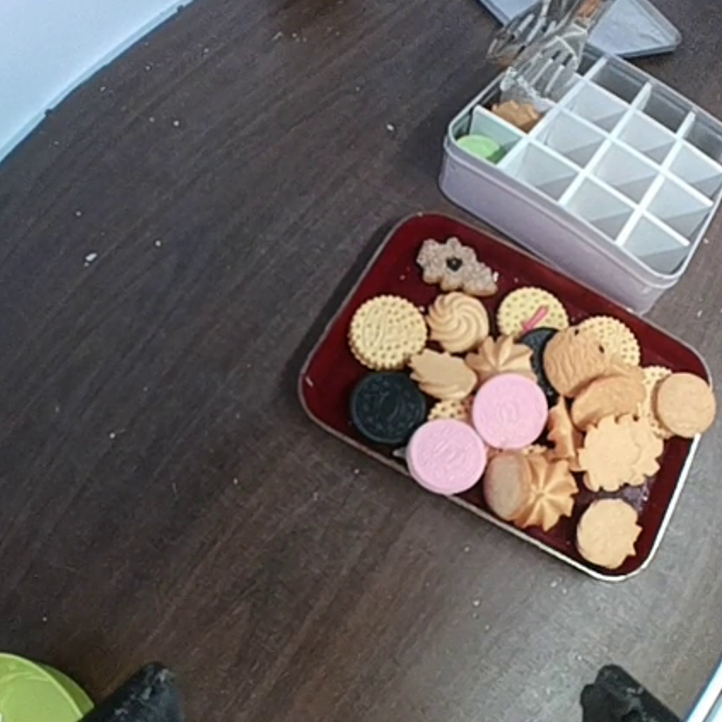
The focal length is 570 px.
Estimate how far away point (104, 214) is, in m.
0.398
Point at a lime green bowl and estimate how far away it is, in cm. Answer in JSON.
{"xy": [9, 704], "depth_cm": 28.2}
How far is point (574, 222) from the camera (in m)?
0.334
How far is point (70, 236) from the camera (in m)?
0.393
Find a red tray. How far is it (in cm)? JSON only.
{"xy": [331, 371], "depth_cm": 35.4}
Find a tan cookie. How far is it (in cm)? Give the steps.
Pixel: (388, 331)
Edge pixels: (349, 332), (425, 332)
Span in pixels = 425 − 349 = 76 px
Actual span ≈ 4.8 cm
Distance = focal length × actual span / span in pixels = 570 × 4.8 / 76 = 36.0 cm
